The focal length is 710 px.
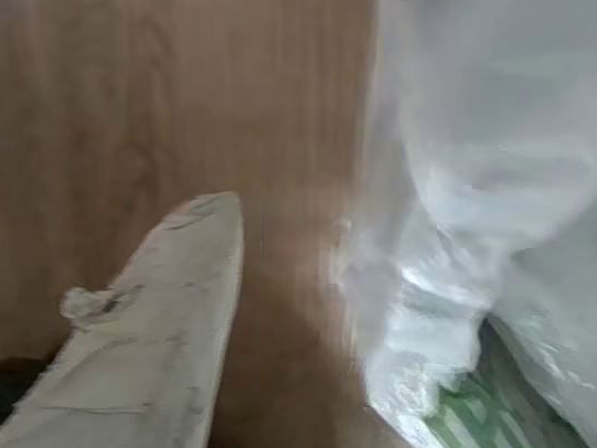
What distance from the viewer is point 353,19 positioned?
17.54 inches

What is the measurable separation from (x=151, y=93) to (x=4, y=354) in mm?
275

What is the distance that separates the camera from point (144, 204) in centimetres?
53.3

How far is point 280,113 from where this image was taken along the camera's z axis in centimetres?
48.4

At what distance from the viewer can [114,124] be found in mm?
510

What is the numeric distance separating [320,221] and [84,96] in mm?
177

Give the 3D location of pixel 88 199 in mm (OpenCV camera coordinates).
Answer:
(-148, -17, 541)

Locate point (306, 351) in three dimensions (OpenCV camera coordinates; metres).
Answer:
(0.007, 0.102, 0.570)

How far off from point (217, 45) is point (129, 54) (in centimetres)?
5.9

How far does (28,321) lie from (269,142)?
0.26 meters

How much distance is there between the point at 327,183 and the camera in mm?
501

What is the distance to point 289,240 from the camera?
1.727 ft

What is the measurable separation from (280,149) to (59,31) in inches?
6.17

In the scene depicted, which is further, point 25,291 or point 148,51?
point 25,291

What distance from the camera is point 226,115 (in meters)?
0.49

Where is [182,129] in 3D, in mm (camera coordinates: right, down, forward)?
(-77, -63, 503)

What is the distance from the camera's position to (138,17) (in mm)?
474

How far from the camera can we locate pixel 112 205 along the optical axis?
539 mm

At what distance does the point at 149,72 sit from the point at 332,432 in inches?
12.75
